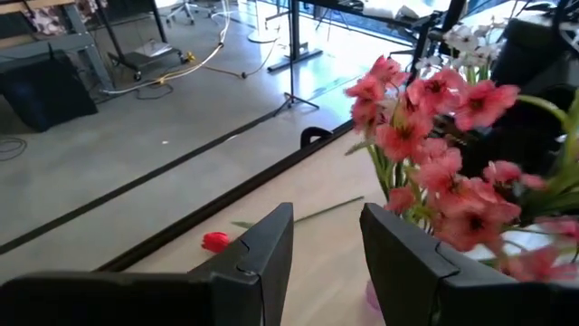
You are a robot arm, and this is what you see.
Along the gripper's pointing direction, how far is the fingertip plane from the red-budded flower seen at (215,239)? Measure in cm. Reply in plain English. Along where the gripper points, the separation between its tips and the red-budded flower seen at (215,239) is 33.4 cm.
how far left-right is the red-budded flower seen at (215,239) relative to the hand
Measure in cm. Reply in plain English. The side offset from the fingertips to the red-budded flower seen at (215,239) works out to 14.3 cm to the left.
